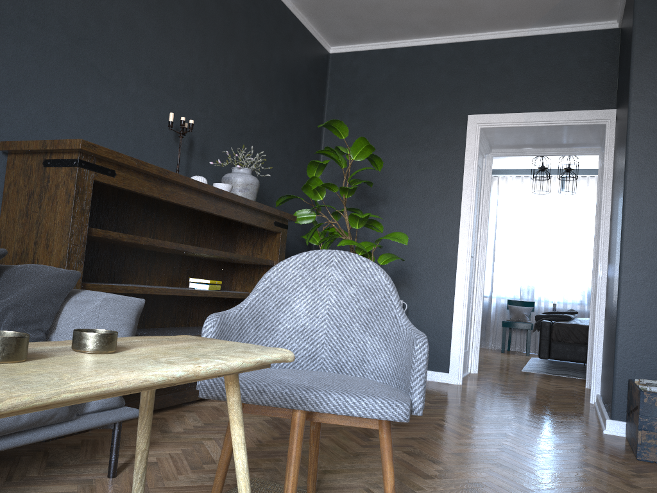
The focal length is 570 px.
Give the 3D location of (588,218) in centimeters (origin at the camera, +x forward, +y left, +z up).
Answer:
(862, -394, 56)

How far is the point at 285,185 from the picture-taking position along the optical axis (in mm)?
4778

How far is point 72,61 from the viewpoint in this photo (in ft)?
8.88

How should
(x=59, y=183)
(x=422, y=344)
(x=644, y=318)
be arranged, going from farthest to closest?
(x=644, y=318) > (x=59, y=183) > (x=422, y=344)

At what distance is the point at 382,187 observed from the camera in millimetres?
5144

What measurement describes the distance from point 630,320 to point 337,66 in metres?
3.48

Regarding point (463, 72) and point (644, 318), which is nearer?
point (644, 318)

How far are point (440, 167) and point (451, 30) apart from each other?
1.17 meters

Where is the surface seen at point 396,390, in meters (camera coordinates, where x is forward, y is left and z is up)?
(1.58, -0.19, -0.37)

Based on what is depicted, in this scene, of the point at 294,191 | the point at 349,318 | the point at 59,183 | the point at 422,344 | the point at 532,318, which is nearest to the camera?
the point at 422,344

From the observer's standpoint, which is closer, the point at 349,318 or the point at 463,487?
the point at 349,318

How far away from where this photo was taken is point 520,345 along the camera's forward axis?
8861mm

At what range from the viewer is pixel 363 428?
2.86m

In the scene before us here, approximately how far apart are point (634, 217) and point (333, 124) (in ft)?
6.71

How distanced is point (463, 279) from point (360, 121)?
1.75 metres

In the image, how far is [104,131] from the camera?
2913 mm

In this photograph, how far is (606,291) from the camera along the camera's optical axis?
427cm

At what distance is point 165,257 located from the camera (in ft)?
11.0

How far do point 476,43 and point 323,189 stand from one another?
6.87 ft

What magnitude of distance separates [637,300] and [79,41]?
329 cm

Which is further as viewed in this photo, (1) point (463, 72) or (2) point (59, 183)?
(1) point (463, 72)

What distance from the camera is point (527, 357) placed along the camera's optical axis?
7897mm

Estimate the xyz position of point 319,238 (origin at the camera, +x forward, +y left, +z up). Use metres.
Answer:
(4.41, 0.07, 0.13)
